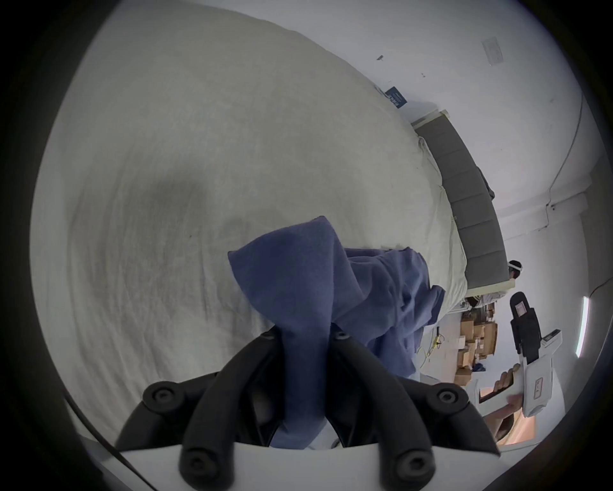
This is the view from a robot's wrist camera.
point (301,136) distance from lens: 21 centimeters.
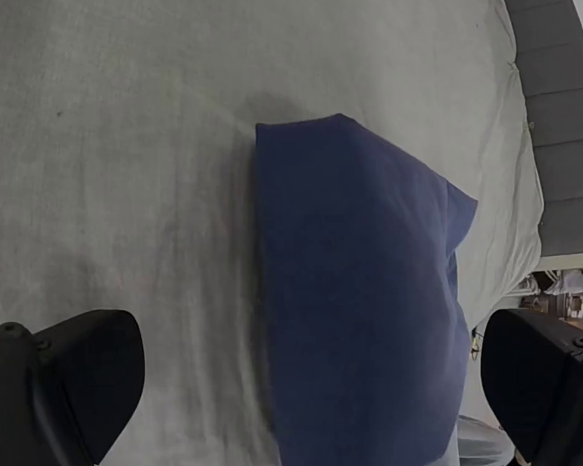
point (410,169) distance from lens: 14 centimeters.
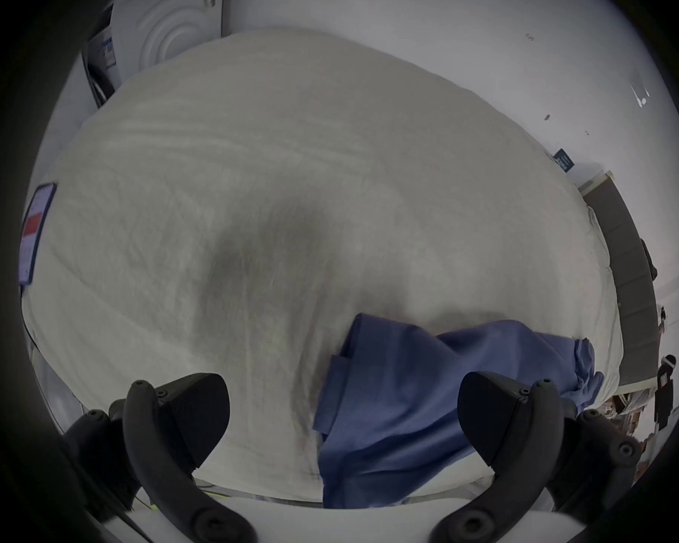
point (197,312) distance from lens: 13 centimeters.
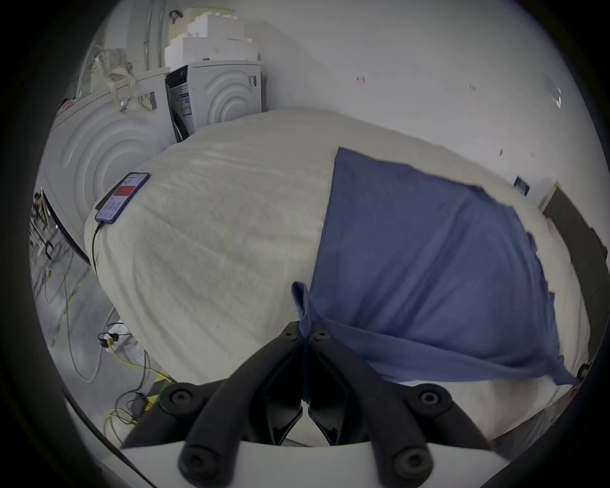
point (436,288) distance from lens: 17 centimeters.
